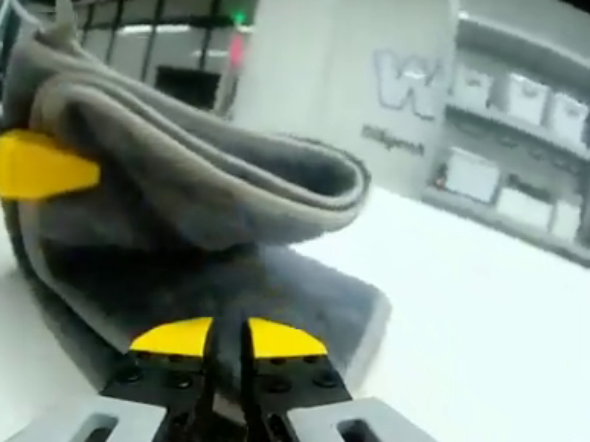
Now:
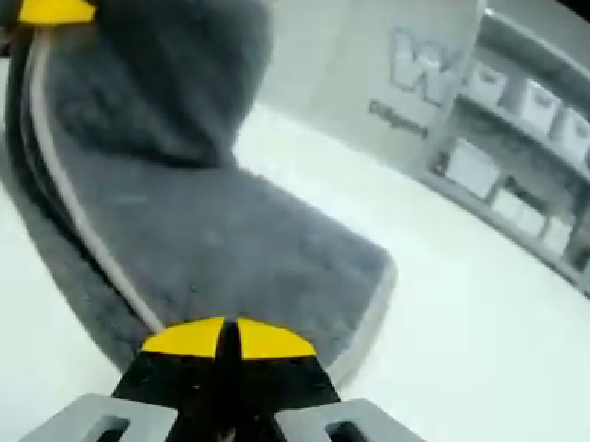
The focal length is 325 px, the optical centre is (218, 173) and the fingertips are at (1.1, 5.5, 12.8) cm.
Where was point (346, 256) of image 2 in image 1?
[338, 301]
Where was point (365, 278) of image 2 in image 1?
[356, 318]
